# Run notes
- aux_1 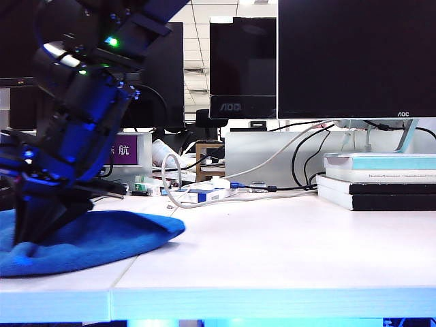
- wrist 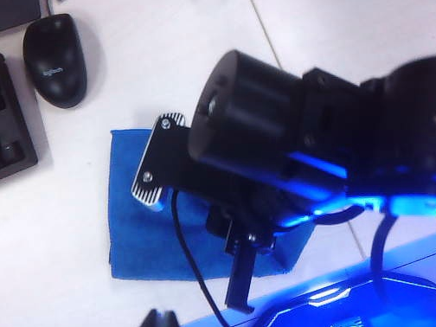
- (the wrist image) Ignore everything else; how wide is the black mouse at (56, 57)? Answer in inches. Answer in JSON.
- {"answer_in": 2.4}
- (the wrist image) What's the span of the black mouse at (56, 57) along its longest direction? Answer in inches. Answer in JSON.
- {"answer_in": 4.1}
